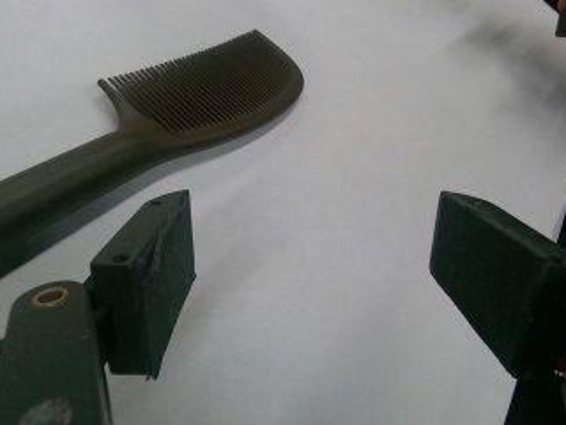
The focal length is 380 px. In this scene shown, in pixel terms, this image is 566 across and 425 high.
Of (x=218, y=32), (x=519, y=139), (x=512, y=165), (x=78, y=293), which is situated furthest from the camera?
(x=519, y=139)

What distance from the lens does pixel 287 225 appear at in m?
0.17

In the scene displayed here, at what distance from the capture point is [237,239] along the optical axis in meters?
0.16

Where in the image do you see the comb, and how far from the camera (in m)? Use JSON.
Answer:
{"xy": [191, 98], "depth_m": 0.174}

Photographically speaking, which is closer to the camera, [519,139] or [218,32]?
[218,32]

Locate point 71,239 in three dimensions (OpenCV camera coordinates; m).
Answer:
(-0.073, 0.009, 0.129)

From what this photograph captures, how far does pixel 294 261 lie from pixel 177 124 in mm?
76

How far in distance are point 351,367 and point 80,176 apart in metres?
0.12

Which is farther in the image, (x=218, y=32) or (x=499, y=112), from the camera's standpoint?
(x=499, y=112)

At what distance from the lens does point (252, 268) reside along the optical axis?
0.501ft

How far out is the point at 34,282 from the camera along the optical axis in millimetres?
119

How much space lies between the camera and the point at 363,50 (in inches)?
10.35

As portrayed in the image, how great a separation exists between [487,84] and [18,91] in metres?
0.32

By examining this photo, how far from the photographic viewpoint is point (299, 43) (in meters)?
0.24

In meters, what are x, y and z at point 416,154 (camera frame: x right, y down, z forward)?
(0.080, -0.035, 0.232)

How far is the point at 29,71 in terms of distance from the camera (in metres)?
0.15

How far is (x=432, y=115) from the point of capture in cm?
26.0

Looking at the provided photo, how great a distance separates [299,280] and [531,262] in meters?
0.10
